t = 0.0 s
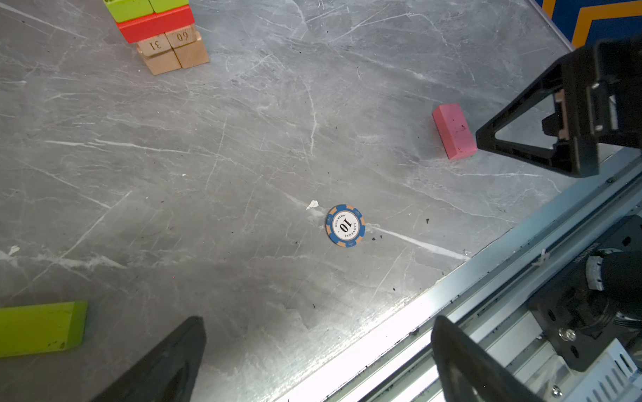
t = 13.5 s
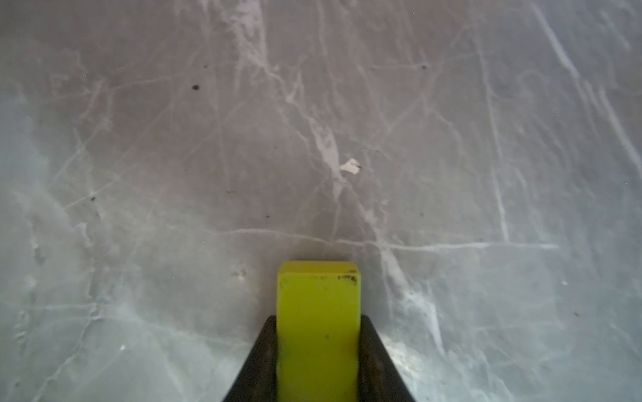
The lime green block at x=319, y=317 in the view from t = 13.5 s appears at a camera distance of 8.3 cm.
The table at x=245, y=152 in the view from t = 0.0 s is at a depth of 24.1 cm.
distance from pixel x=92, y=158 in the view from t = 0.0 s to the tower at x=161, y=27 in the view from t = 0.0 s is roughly 12.9 cm
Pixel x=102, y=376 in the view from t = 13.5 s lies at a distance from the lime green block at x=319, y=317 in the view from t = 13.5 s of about 10.9 cm.
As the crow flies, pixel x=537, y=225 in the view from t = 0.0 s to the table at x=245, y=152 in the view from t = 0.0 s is 34.2 cm.
